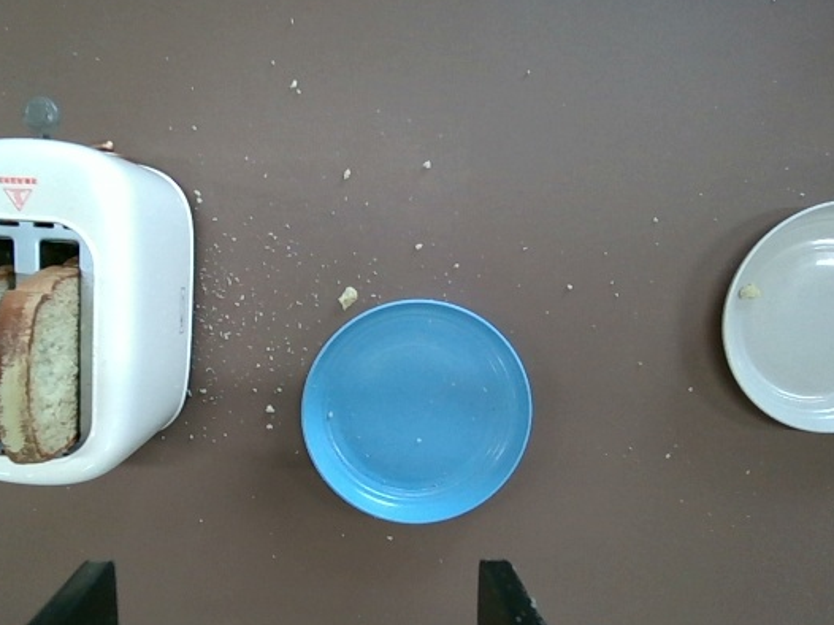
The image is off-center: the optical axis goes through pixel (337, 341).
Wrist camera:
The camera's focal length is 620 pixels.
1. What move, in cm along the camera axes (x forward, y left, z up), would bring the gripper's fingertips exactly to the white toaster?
20.4, 17.9, 14.6
